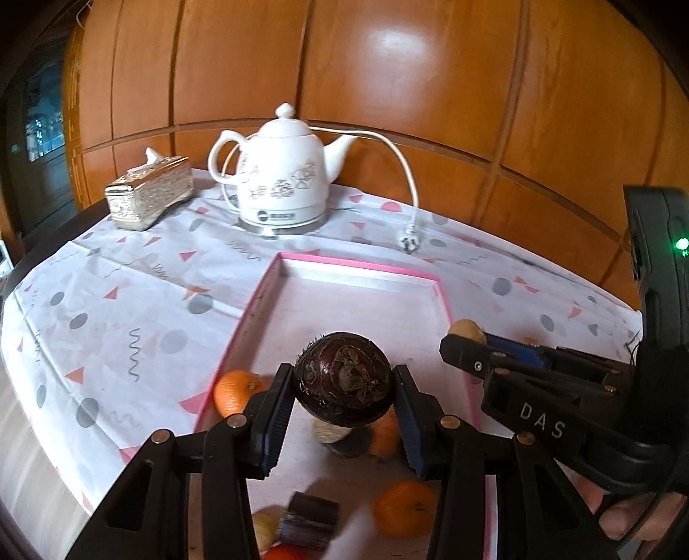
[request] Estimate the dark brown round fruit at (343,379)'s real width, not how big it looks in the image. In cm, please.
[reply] about 4 cm
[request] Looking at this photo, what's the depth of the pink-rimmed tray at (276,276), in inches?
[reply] about 11 in
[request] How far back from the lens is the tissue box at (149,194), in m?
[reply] about 0.35 m
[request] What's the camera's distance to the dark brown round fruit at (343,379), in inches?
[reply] about 4 in
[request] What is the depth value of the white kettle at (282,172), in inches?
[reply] about 13 in
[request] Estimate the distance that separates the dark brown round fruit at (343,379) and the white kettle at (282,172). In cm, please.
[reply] about 31 cm
